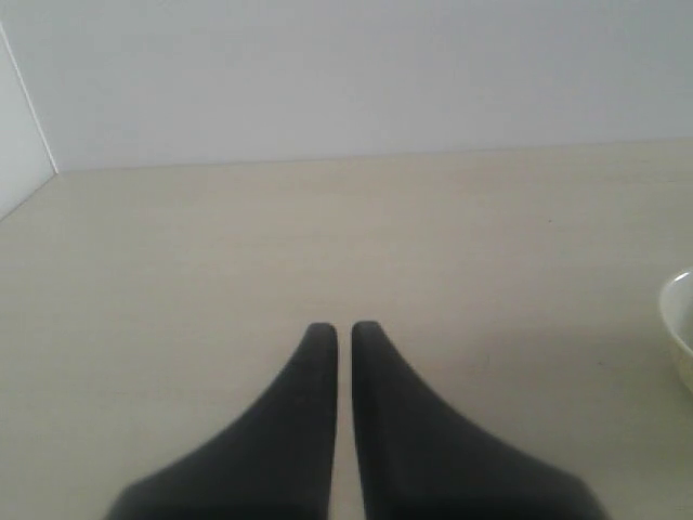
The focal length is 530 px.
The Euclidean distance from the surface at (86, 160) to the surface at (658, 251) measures 0.66 m.
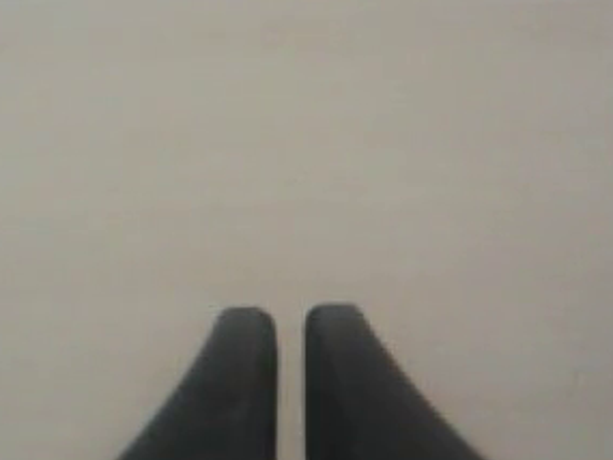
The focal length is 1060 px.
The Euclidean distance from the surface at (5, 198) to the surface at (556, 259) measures 0.25 m.
